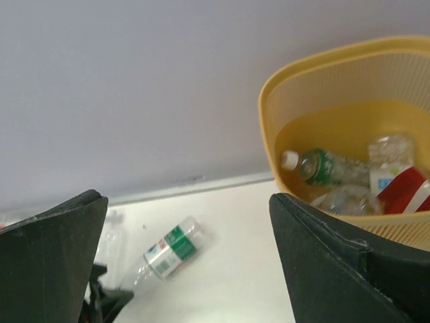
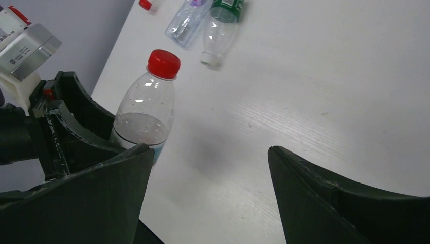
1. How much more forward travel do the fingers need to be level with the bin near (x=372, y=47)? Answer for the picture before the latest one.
Around 29.1 cm forward.
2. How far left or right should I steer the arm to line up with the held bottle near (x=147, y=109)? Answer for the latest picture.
6.8 cm to the left, approximately.
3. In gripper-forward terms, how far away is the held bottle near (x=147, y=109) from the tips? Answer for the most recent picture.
7.9 cm forward.
